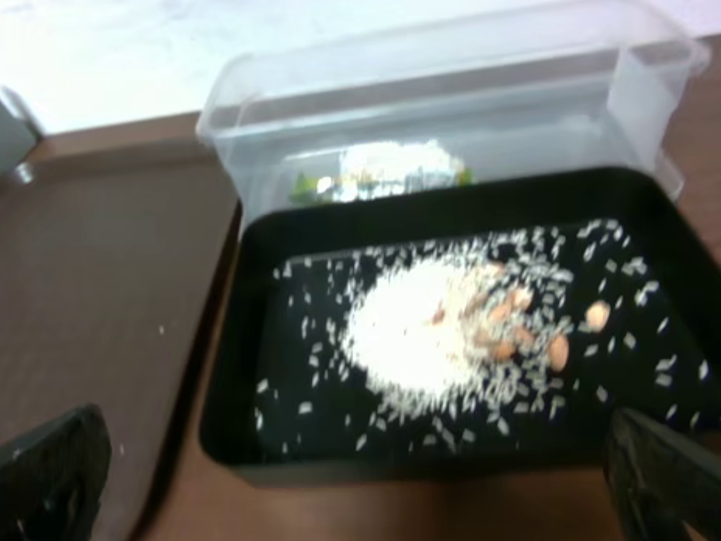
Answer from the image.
<question>distance camera pixel 479,190
Answer in a sentence.</question>
<answer>The depth is 34.3 cm.</answer>
<question>From where this photo was taken, how far away is pixel 580,339? Answer in a sentence.</question>
<answer>Its depth is about 28.8 cm.</answer>
<question>Is pixel 395,398 further away from the camera than pixel 712,513? True or false?</question>
<answer>true</answer>
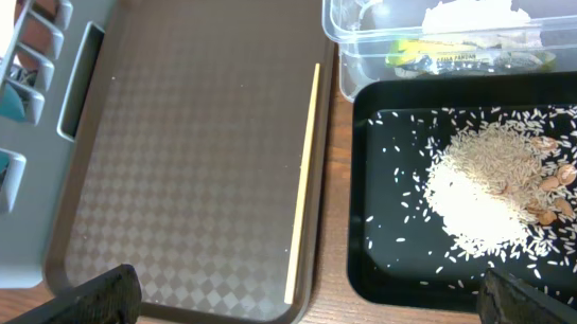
<question>distance camera pixel 494,200
Answer in a sentence.</question>
<answer>The depth is 28.0 cm.</answer>
<question>From where this photo was taken, how far away is pixel 24,154? Answer in a sentence.</question>
<answer>Its depth is about 37.0 cm.</answer>
<question>Is pixel 532,41 further away from the camera than pixel 542,102? True or false?</question>
<answer>false</answer>
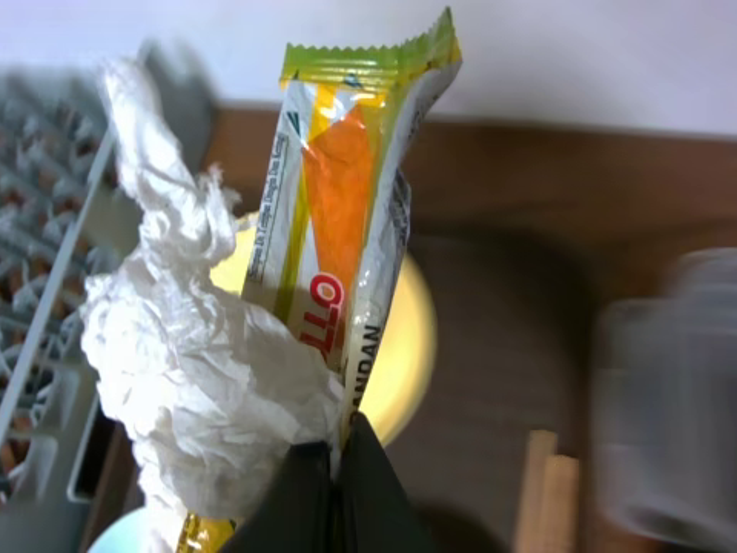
<question>distance camera pixel 573,36
Answer in a sentence.</question>
<answer>The depth is 31.5 cm.</answer>
<question>From where this photo was taken, how far away is pixel 618,91? Answer in a sentence.</question>
<answer>Its depth is about 35.4 cm.</answer>
<question>Is pixel 203,315 further away from the camera than pixel 493,318? True or false?</question>
<answer>false</answer>
